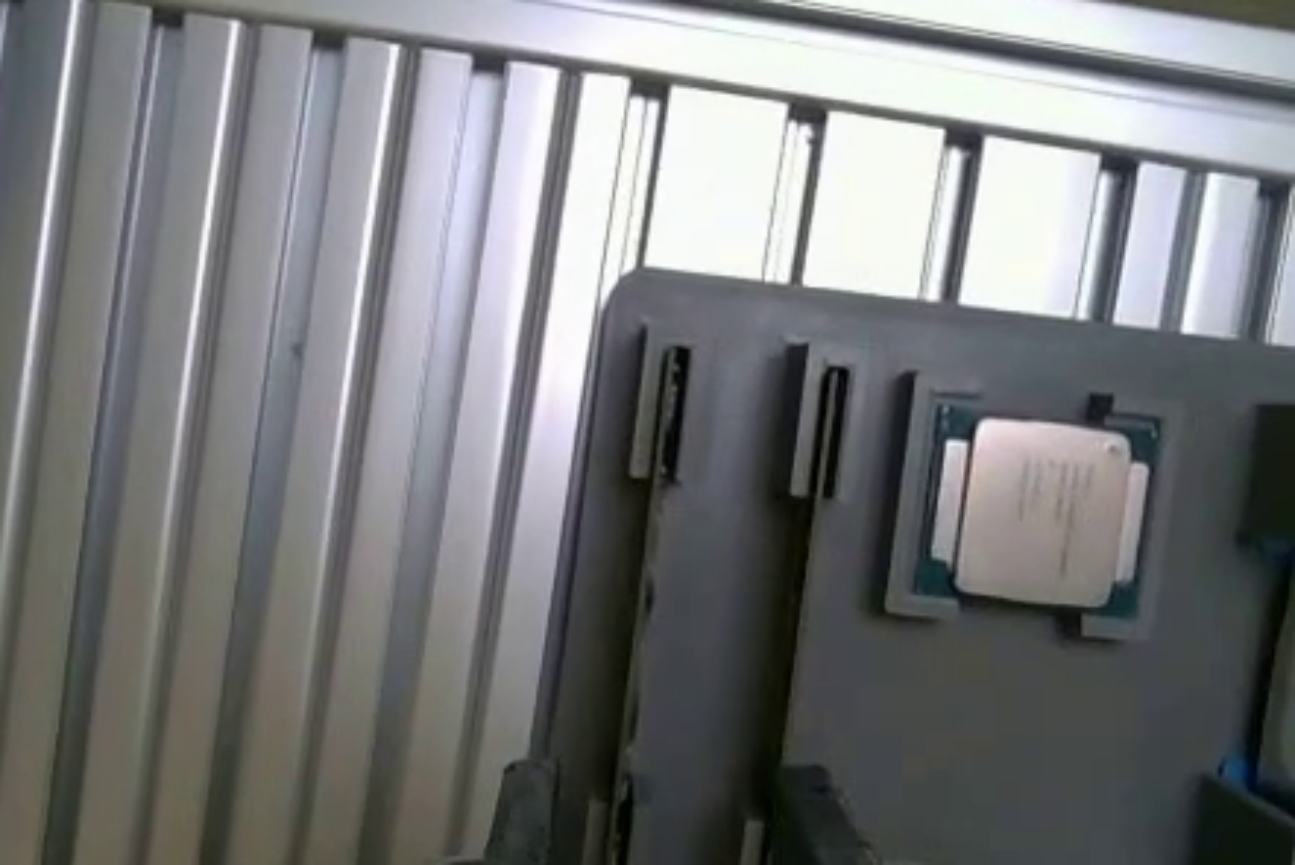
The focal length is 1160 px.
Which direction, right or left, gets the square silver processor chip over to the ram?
left
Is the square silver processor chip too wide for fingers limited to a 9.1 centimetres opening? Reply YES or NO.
NO
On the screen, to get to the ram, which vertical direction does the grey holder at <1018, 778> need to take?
up
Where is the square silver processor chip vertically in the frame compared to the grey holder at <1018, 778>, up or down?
up
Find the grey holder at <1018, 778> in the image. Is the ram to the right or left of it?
left
